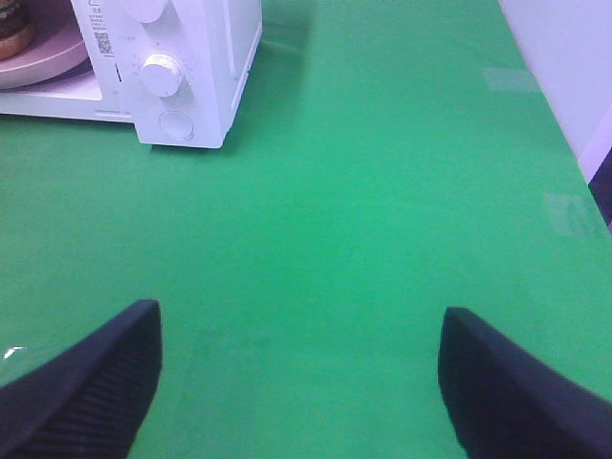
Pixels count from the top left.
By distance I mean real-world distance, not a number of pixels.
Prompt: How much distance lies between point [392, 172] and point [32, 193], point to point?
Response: About 37.8 cm

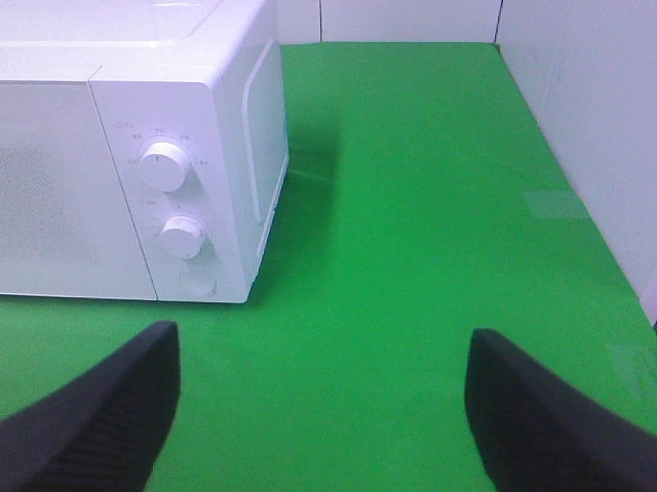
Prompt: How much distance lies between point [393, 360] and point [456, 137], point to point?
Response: About 42.4 cm

